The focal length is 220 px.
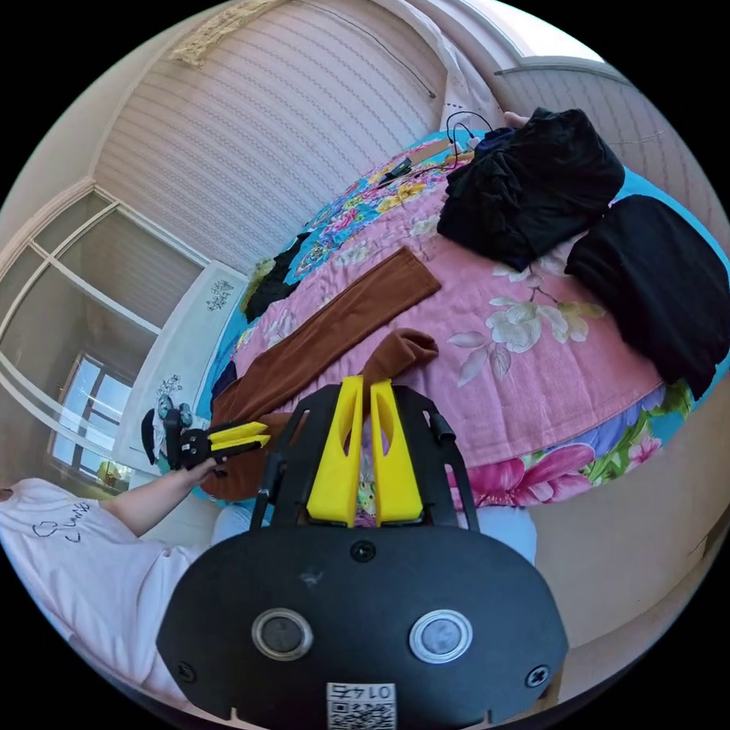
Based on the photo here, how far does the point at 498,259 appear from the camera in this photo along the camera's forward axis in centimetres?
29.9

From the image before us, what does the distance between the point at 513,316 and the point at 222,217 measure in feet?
6.978

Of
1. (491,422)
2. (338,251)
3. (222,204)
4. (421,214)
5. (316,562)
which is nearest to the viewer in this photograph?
(316,562)

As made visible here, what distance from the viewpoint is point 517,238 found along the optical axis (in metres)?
0.254

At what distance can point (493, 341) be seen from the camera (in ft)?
0.845

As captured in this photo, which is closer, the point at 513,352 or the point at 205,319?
the point at 513,352

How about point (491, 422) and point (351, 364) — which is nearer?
point (491, 422)

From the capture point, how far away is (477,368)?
25.7 centimetres

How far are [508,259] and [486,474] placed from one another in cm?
30.5

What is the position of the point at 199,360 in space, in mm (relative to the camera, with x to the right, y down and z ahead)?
(-1139, -48, 1288)

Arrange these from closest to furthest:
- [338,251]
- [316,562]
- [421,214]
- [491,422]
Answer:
[316,562] → [491,422] → [421,214] → [338,251]

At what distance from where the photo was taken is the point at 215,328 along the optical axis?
146.3 cm

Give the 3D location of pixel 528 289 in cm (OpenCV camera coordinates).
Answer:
(22.9, -11.0, 25.4)

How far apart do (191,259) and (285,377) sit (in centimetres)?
202.2

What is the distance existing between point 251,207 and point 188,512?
221.3 cm

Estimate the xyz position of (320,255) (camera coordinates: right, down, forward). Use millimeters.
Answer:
(-190, -473, 893)

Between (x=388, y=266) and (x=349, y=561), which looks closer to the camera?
(x=349, y=561)

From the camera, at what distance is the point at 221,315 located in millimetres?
1529

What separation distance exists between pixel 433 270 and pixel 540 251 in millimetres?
194

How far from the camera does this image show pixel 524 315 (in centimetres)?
24.3

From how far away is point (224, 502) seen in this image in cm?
60.1

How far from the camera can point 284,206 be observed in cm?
143.7

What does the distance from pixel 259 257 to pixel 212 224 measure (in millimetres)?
537
